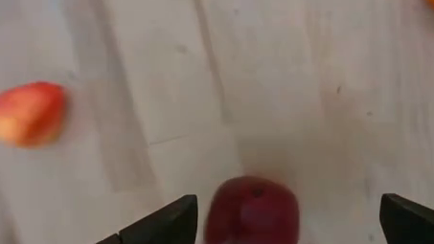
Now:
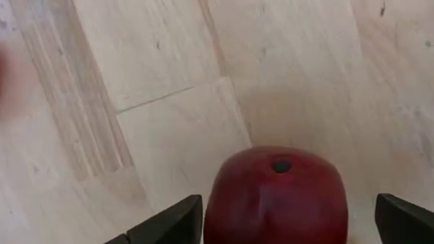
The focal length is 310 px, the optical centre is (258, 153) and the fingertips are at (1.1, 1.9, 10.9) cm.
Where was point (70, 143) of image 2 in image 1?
[111, 163]
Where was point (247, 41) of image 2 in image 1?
[245, 103]
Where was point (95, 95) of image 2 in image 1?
[133, 131]
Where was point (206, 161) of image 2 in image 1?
[210, 182]
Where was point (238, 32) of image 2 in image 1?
[239, 97]
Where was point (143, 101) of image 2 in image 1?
[168, 138]
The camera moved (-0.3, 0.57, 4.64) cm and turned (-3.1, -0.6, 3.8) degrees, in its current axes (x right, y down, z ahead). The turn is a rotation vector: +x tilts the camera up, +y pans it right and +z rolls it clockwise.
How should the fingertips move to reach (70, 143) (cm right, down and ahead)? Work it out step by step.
Same point in image 1: (111, 163)
Lens distortion: small
Without the rotation = (111, 163) rotated by (3.1, 0.6, -3.8) degrees = (116, 156)
Disparity in x = 116 - 70 = 46 px
Pixels from centre = 116 - 258 = -142 px
Depth = (focal length * move right - pixels from centre * move ahead) / disparity = (310 * (-0.3) - (-142) * 4.64) / 46 = (-93 - (-658.88)) / 46 = 565.88 / 46 = 12.3 cm
Right of the camera = (x - centre x) * depth / focal length = (70 - 258) * 12.3 / 310 = -7.5 cm
Down from the camera = (y - centre y) * depth / focal length = (143 - 153) * 12.3 / 310 = -0.4 cm
From the fingertips = (right, down, depth) - fingertips = (-7.5, -0.4, 12.3) - (1.1, 1.9, 10.9) = (-8.6, -2.3, 1.4) cm
Between the fingers? no
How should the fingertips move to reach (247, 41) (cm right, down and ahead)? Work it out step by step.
Same point in image 1: (245, 103)
Lens distortion: small
Without the rotation = (245, 103) rotated by (3.1, 0.6, -3.8) degrees = (244, 87)
Disparity in y = 87 - 41 = 46 px
Pixels from centre = 87 - 153 = -66 px
Depth = (focal length * move down - pixels from centre * move ahead) / disparity = (310 * 0.57 - (-66) * 4.64) / 46 = (176.7 - (-306.24)) / 46 = 482.94 / 46 = 10.5 cm
Right of the camera = (x - centre x) * depth / focal length = (247 - 258) * 10.5 / 310 = -0.4 cm
Down from the camera = (y - centre y) * depth / focal length = (41 - 153) * 10.5 / 310 = -3.8 cm
From the fingertips = (right, down, depth) - fingertips = (-0.4, -3.8, 10.5) - (1.1, 1.9, 10.9) = (-1.5, -5.7, -0.4) cm
Between the fingers? no
